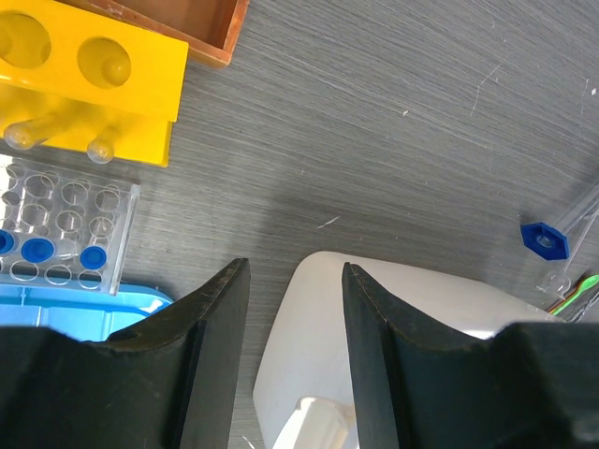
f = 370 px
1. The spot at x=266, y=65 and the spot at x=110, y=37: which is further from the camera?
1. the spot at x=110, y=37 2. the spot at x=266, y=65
2
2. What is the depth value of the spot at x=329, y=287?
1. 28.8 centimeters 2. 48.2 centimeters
1
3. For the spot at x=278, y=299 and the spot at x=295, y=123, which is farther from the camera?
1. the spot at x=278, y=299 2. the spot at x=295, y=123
1
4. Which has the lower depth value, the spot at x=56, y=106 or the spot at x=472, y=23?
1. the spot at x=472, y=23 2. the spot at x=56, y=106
2
